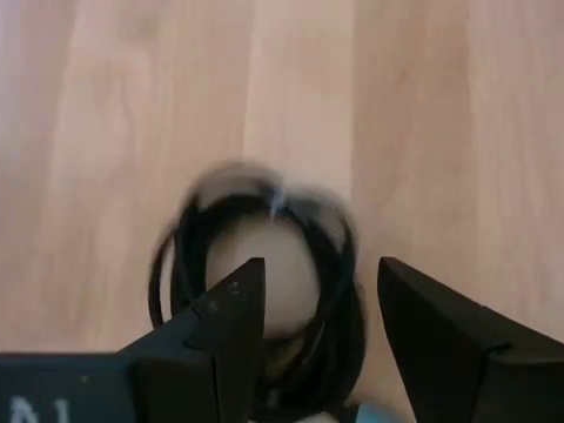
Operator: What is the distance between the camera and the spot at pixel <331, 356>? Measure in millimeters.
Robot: 131 mm
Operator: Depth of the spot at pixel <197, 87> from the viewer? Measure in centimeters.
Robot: 16.9 cm
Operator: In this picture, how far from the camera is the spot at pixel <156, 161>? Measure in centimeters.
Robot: 16.5 cm
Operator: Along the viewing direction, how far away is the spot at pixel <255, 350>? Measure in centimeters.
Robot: 9.0 cm
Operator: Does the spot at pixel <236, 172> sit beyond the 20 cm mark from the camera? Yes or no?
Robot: no
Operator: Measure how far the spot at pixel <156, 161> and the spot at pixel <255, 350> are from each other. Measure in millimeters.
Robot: 104 mm
